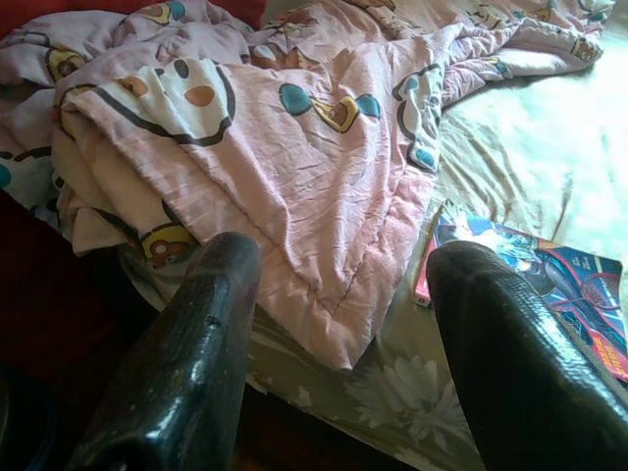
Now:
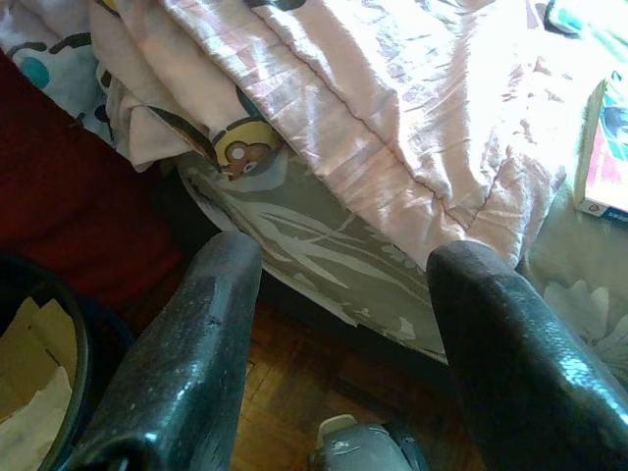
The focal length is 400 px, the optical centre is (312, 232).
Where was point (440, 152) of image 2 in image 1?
[315, 255]
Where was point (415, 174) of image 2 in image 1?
[296, 270]
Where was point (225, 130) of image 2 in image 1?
[150, 232]
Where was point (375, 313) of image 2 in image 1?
[278, 382]
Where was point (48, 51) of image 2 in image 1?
[13, 159]
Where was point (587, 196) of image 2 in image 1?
[417, 292]
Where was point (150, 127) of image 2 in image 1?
[92, 223]
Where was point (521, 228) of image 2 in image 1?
[369, 315]
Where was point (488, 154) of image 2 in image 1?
[349, 258]
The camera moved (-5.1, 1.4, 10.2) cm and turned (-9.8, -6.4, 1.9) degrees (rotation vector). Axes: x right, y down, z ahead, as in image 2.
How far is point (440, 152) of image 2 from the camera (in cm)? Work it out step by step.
In image 1: (315, 255)
Lens distortion: small
With the camera's turn undone = (315, 255) rotated by (9.8, 6.4, -1.9) degrees = (360, 185)
Parallax in x = 360 - 440 = -80 px
Pixels from centre = 360 - 312 = 48 px
Depth = (focal length * move right - pixels from centre * move ahead) / parallax = (400 * (-5.1) - 48 * 10.2) / (-80) = (-2040 - 489.6) / (-80) = -2529.6 / (-80) = 31.6 cm
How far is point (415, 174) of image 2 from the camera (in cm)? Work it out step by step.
In image 1: (296, 270)
Lens distortion: small
With the camera's turn undone = (296, 270) rotated by (9.8, 6.4, -1.9) degrees = (341, 201)
Parallax in x = 341 - 415 = -74 px
Pixels from centre = 341 - 312 = 29 px
Depth = (focal length * move right - pixels from centre * move ahead) / parallax = (400 * (-5.1) - 29 * 10.2) / (-74) = (-2040 - 295.8) / (-74) = -2335.8 / (-74) = 31.6 cm
